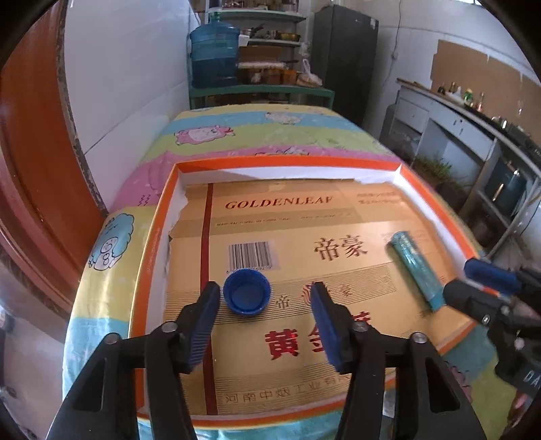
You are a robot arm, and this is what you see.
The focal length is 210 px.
Of the spot at pixel (326, 225) and the spot at pixel (391, 157), the one with the larger depth is the spot at pixel (391, 157).
The range from the camera to the spot at pixel (234, 215) is 7.7 in.
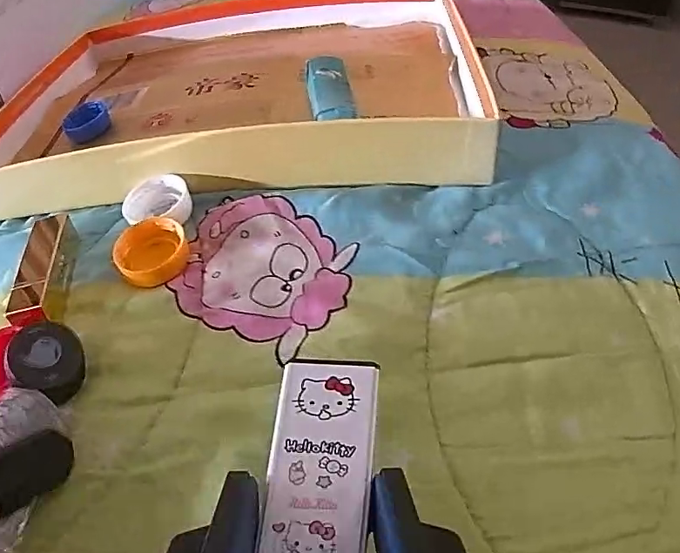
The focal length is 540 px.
Of the spot at pixel (218, 123) and the spot at pixel (45, 440), the one with the larger depth is the spot at pixel (218, 123).
The range from the camera to the spot at pixel (212, 318) is 7.4 in.
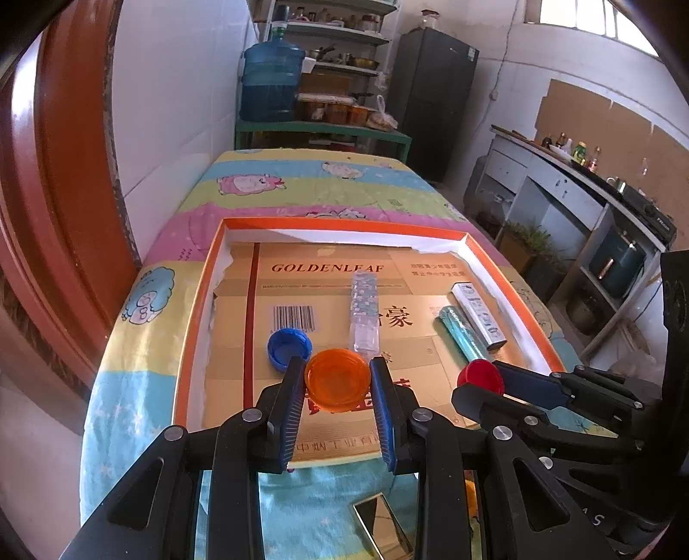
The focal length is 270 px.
Of the spot at pixel (311, 184) and the spot at pixel (483, 116), the one with the larger depth is the spot at pixel (483, 116).
The range from the camera to the spot at pixel (385, 309) is 9.1 in.
